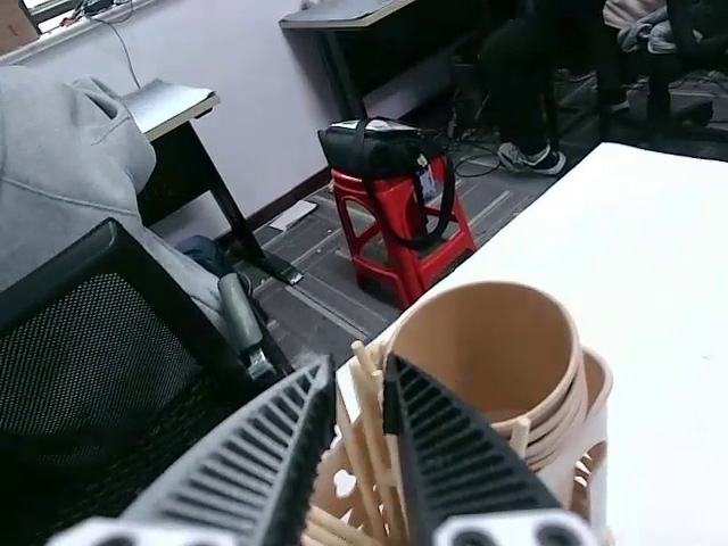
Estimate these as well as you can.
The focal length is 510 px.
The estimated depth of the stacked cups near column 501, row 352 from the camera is 0.8 feet.
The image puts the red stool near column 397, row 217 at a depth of 4.7 feet.
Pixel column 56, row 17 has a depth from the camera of 6.0 feet.
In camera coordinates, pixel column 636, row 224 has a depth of 1.6 feet.
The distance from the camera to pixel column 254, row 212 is 7.6 feet.
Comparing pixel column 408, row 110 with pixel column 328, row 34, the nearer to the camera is pixel column 328, row 34.
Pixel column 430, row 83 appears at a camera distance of 8.0 feet.
